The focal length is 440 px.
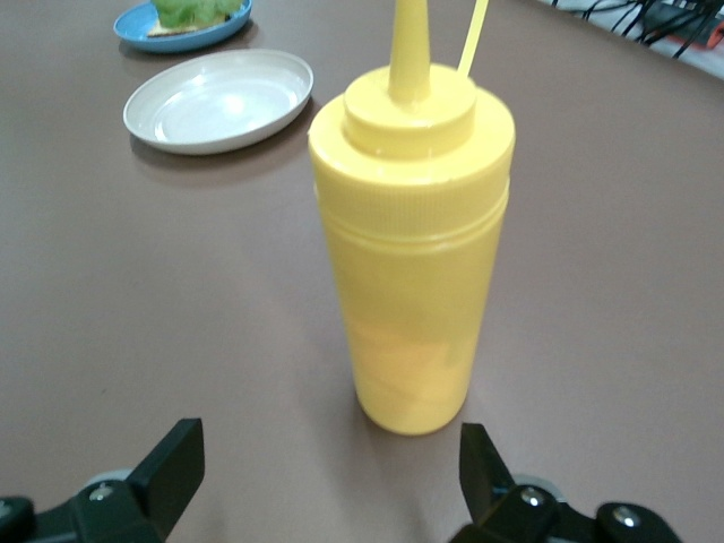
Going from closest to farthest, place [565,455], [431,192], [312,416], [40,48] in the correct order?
[431,192] < [565,455] < [312,416] < [40,48]

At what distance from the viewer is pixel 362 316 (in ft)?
0.526

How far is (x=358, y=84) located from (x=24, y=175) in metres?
0.449

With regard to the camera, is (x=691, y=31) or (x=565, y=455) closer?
(x=565, y=455)

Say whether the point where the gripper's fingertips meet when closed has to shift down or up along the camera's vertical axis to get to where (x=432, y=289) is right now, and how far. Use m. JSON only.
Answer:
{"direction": "up", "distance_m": 0.055}

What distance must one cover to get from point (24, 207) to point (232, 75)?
0.261 m

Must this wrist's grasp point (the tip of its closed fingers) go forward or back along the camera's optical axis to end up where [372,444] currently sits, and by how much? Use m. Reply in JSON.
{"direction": "forward", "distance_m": 0.066}

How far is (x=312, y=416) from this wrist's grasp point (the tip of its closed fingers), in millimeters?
83

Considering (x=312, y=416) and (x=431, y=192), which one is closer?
(x=431, y=192)

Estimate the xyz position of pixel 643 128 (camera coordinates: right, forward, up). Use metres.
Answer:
(0.252, 0.393, 0.131)

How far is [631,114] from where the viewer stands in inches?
16.07

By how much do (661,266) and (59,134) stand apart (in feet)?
1.916

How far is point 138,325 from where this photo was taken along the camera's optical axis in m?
0.294

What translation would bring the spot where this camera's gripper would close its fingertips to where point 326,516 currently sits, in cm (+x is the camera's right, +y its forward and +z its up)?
(-0.8, 4.5, -5.7)

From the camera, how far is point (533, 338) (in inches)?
10.32

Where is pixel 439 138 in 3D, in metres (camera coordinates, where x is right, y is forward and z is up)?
(0.019, 0.110, 0.034)

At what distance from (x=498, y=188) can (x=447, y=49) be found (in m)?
0.488

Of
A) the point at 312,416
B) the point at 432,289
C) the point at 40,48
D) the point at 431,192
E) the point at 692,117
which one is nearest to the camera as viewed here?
the point at 431,192

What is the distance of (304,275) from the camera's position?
31.0 centimetres

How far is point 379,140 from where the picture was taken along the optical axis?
113 millimetres

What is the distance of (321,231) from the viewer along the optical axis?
33.7 centimetres

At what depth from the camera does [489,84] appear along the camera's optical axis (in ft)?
1.534

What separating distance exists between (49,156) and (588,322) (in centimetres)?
51.7

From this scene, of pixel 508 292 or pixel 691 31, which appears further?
pixel 691 31

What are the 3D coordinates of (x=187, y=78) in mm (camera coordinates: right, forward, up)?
(-207, 506, 227)

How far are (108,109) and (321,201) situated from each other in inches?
19.65

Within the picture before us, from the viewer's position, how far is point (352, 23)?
61.2cm
